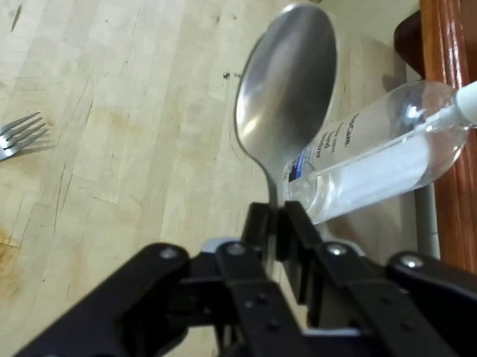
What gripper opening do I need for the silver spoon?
Approximately 0.034 metres
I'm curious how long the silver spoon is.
Approximately 0.057 metres
